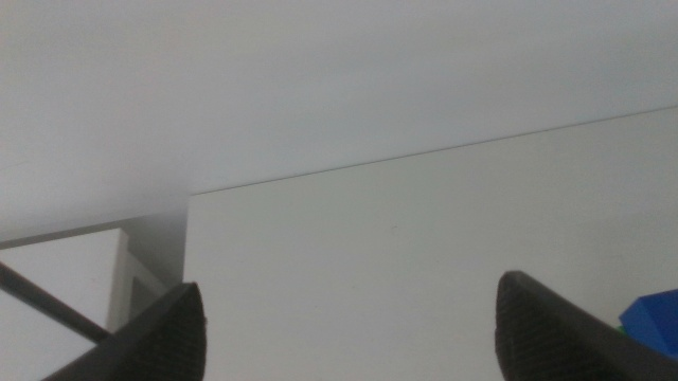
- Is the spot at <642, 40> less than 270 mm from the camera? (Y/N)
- N.
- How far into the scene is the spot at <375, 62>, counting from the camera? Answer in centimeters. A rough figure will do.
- Approx. 56 cm.
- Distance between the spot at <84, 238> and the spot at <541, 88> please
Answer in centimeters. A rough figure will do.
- Approx. 68 cm.
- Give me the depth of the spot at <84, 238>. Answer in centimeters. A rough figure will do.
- Approx. 71 cm.
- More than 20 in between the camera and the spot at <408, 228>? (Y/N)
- Y.
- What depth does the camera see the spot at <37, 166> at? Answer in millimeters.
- Approx. 631 mm.
